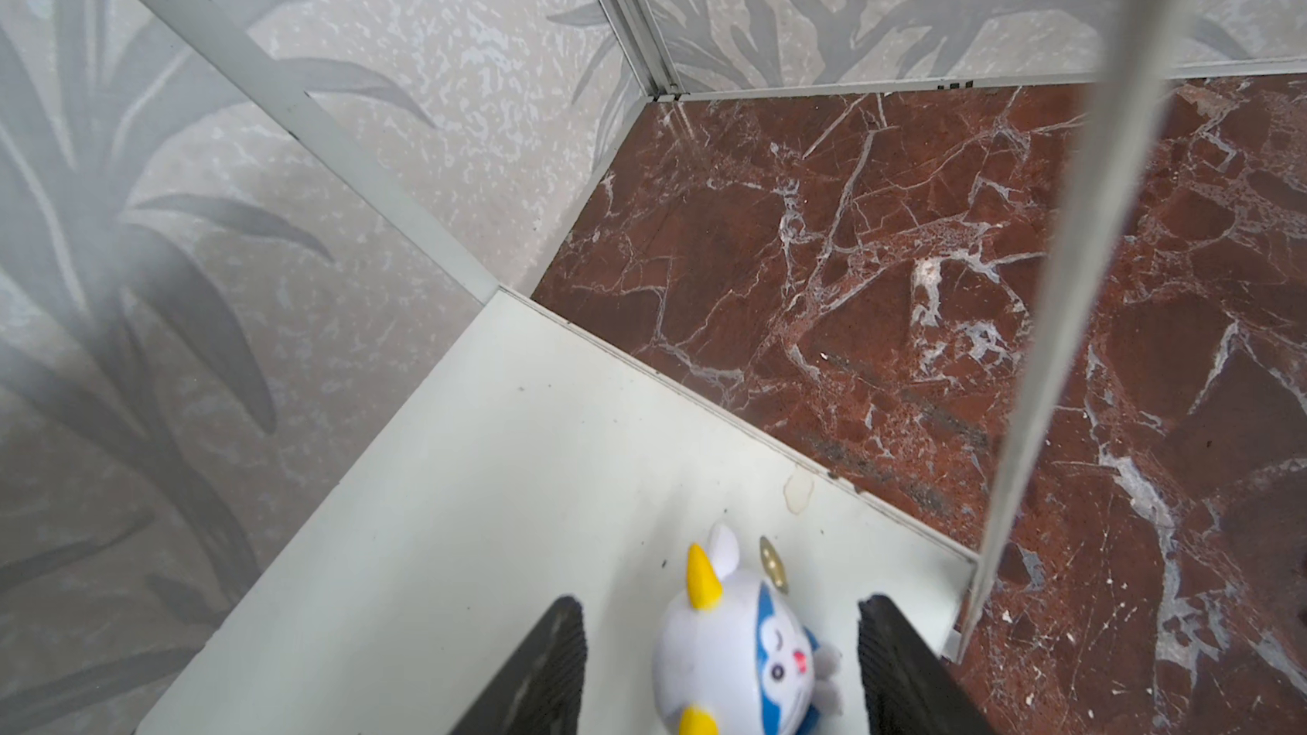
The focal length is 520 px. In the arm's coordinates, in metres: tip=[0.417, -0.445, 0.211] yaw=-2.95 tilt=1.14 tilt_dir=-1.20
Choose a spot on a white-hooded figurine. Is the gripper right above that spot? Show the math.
White-hooded figurine: pixel (730, 675)
Where the gripper would land: (718, 627)
Error right in the picture ≈ 0.006 m
Error up in the picture ≈ -0.008 m
Picture right, in the arm's axes = (cos(yaw), sin(yaw)) = (cos(-2.95), sin(-2.95)) = (-0.982, -0.190)
Picture up, in the arm's axes = (-sin(yaw), cos(yaw)) = (0.190, -0.982)
Move = error right × picture right + error up × picture up = 0.006 × (-0.982, -0.190) + (-0.008) × (0.190, -0.982) = (-0.007, 0.007) m
Goal = tip + move = (0.417, -0.445) + (-0.007, 0.007) = (0.410, -0.438) m
Length of the move = √((-0.007)² + 0.007²) = 0.010 m
Lined up (within 0.02 m)? 0.010 < 0.02, so yes
